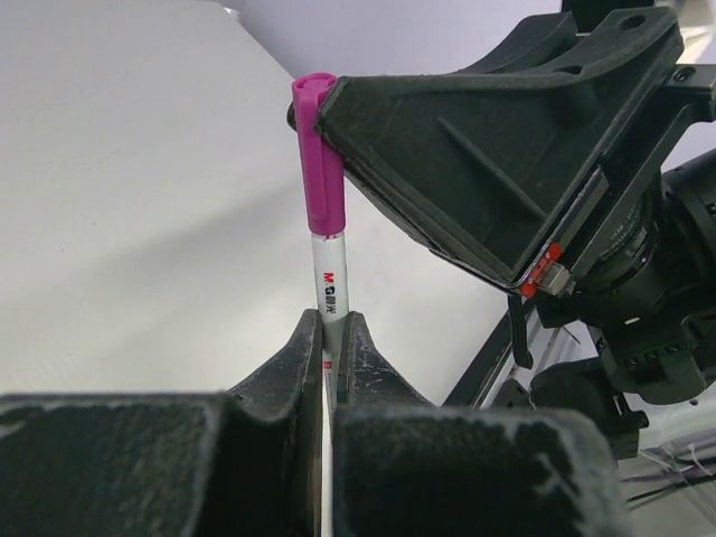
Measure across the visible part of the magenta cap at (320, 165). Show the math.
Physical span ≈ 4.3 cm
Opposite edges: (313, 74), (326, 235)
Span in the image = √((326 − 313)² + (235 − 74)²) = 162 px
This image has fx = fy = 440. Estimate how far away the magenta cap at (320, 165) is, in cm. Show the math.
Distance = focal length × physical span ÷ span in the image = 440 × 4.3 ÷ 162 = 11.7 cm
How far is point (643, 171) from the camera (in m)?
0.146
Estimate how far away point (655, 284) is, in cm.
21.2
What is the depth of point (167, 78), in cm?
54.4
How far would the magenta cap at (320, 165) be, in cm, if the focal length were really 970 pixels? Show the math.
Distance = focal length × physical span ÷ span in the image = 970 × 4.3 ÷ 162 = 25.7 cm
